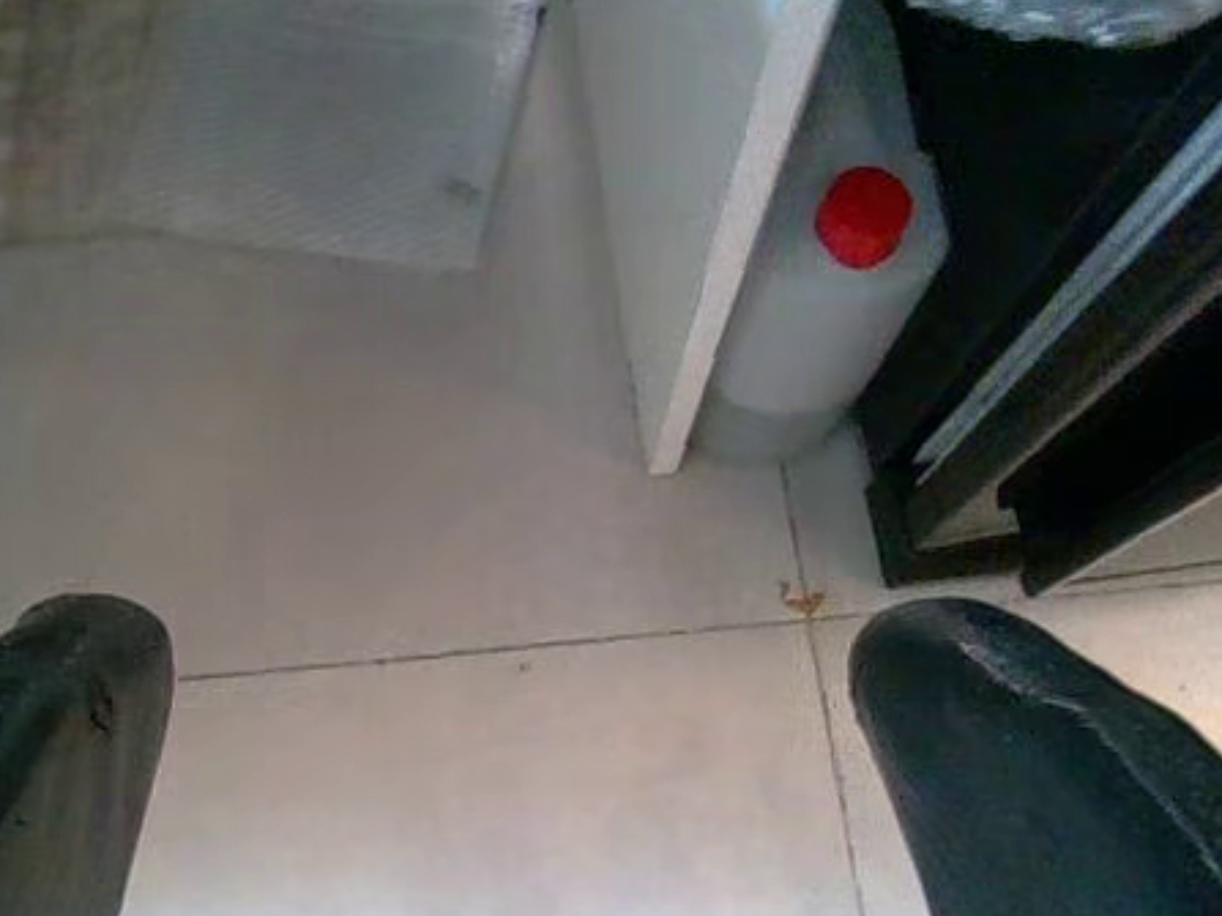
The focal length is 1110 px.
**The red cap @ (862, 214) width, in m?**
0.038 metres

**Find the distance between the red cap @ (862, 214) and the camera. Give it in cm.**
Roughly 49.9 centimetres.

